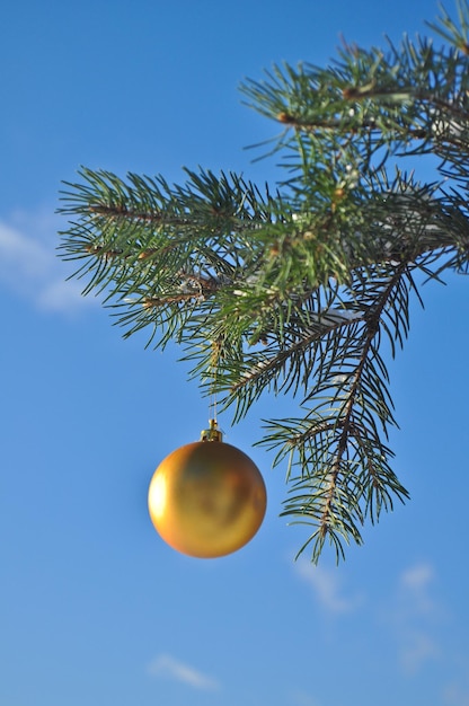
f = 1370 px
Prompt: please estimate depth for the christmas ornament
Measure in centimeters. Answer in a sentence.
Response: In camera coordinates, the christmas ornament has a depth of 68.8 cm.

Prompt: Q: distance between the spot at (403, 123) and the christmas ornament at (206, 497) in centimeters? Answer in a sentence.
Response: The actual distance between the spot at (403, 123) and the christmas ornament at (206, 497) is close to 21.3 cm.

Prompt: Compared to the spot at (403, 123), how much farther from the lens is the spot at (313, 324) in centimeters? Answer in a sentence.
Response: From the viewpoint, the spot at (313, 324) is farther than the spot at (403, 123) by approximately 12.7 cm.

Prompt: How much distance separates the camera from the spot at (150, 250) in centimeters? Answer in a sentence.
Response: The distance from the camera to the spot at (150, 250) is 69.9 cm.

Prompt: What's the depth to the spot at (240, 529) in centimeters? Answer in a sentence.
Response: From where the picture was taken, the spot at (240, 529) is about 69.7 cm away.

